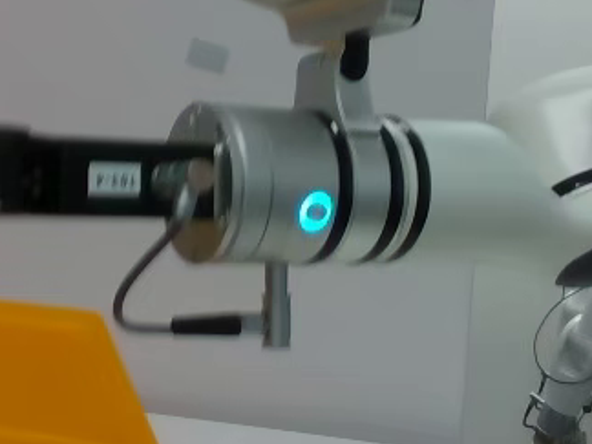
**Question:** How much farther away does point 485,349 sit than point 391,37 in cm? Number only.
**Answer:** 188.0

